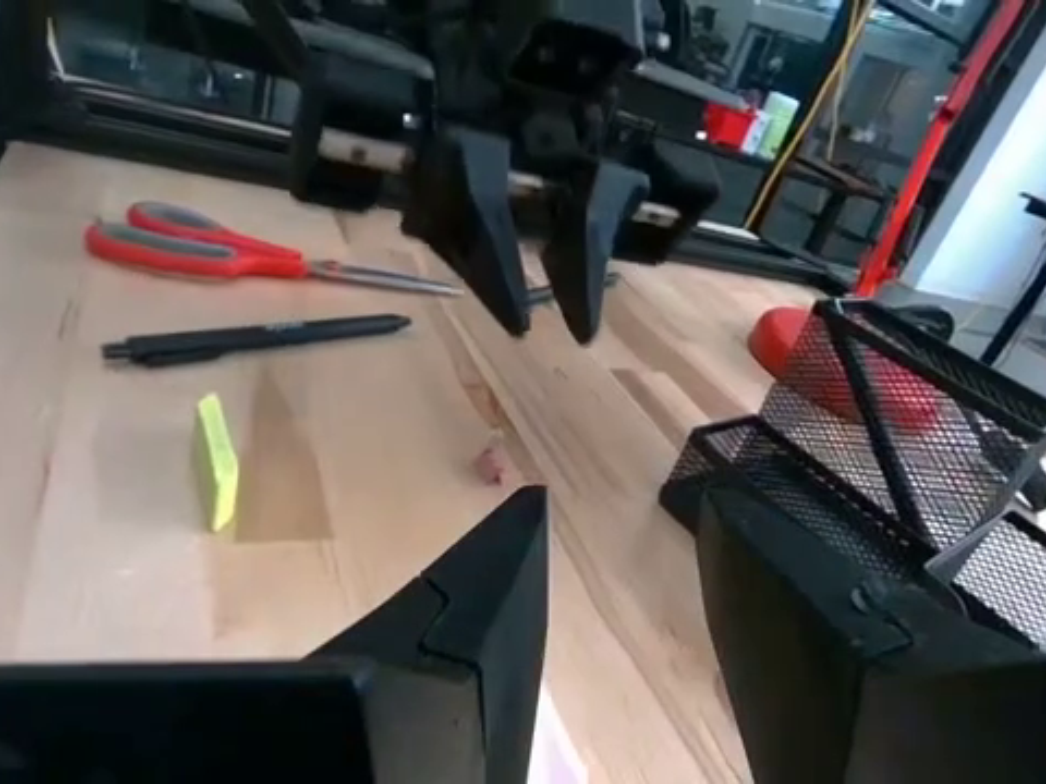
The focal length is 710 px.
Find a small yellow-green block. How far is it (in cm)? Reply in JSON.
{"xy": [216, 460], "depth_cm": 22.2}
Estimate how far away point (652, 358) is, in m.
0.46
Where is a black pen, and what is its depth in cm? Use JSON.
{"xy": [258, 338], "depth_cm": 31.6}
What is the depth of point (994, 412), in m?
0.26
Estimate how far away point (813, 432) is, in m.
0.32
